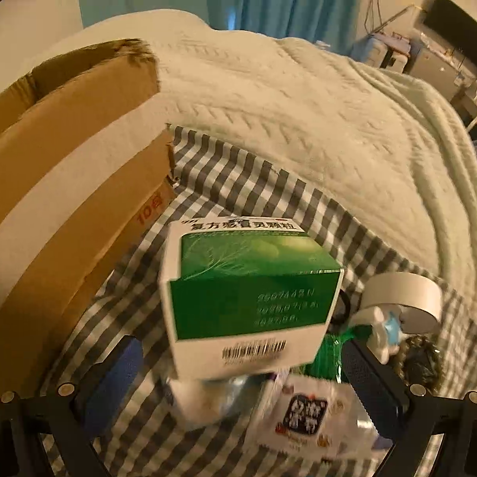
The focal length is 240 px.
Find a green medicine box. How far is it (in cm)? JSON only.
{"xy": [251, 291], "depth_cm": 10.6}
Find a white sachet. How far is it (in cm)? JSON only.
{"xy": [300, 413], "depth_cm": 14.8}
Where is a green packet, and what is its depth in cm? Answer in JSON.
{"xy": [323, 352], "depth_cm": 17.1}
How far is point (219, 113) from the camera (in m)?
0.240
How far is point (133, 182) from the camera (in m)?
0.145
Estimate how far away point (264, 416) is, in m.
0.151
